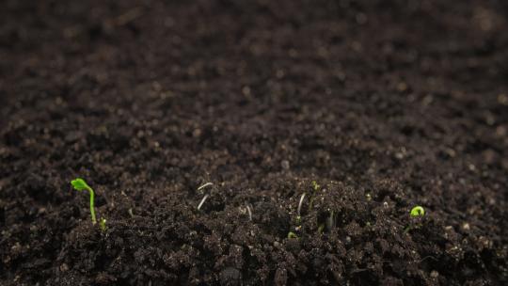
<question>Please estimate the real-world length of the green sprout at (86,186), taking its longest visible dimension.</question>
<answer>around 2.4 cm</answer>
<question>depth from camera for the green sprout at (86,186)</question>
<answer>around 23.8 cm</answer>
